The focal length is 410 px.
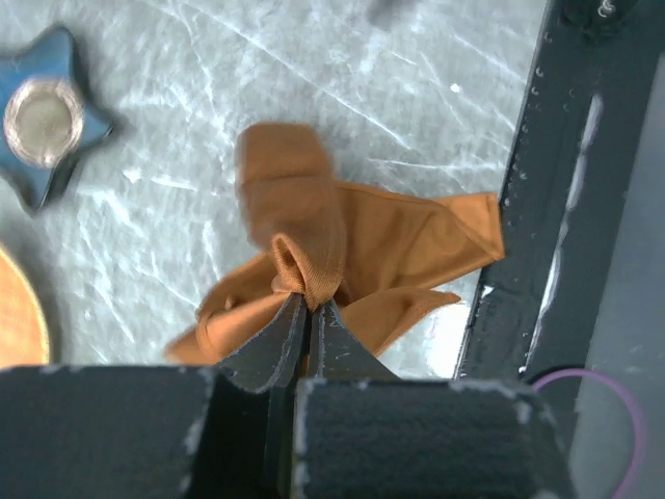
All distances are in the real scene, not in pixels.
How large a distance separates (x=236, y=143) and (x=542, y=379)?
419 millimetres

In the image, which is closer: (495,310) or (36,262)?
(495,310)

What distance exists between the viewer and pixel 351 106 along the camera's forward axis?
0.453 metres

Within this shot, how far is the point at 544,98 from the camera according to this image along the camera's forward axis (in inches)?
16.80

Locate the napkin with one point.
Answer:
(312, 234)

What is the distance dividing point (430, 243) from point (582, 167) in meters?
0.176

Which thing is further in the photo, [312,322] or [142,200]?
[142,200]

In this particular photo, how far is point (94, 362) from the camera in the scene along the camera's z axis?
0.486 metres

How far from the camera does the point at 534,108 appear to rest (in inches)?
16.86

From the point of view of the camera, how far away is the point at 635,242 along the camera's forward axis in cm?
41.1

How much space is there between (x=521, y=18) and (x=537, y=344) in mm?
348

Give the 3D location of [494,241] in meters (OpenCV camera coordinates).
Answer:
(0.172, -0.011, 0.429)

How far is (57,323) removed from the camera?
0.493 metres

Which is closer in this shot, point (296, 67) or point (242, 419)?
point (242, 419)

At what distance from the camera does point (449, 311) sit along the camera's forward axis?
43.6 centimetres

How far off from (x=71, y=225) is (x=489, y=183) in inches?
19.41

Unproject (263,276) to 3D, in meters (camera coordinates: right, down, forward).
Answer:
(-0.070, 0.025, 0.424)

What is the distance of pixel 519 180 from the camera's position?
1.409ft
